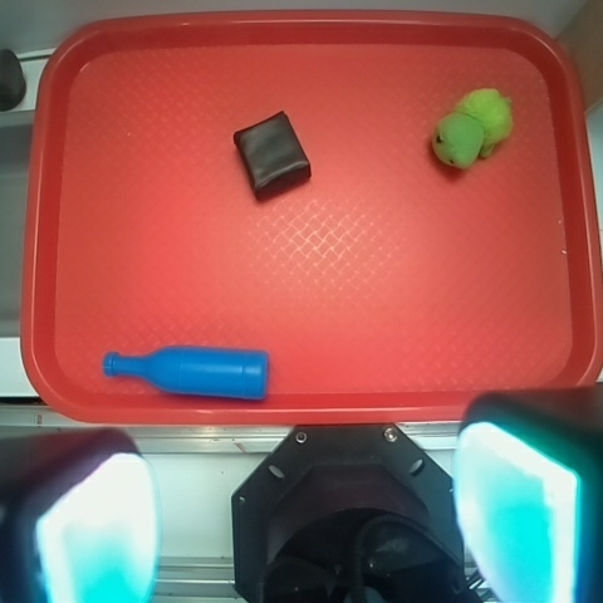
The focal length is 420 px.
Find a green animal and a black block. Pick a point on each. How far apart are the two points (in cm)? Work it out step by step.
Green animal: pixel (471, 127), depth: about 27.9 cm
Black block: pixel (273, 153), depth: about 28.3 cm
Gap in the image plane: about 13.8 cm
Depth gap = 28.3 - 27.9 = 0.4 cm
Total distance = sqrt(gap in the image plane^2 + depth gap^2) = sqrt(13.8^2 + 0.4^2) = 13.8 cm
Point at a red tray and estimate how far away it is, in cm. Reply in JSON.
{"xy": [307, 405], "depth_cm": 28.1}
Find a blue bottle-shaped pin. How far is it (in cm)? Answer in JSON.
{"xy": [191, 373], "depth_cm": 27.0}
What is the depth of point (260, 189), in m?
0.29
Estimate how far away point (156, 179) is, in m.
0.30
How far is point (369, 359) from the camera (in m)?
0.30
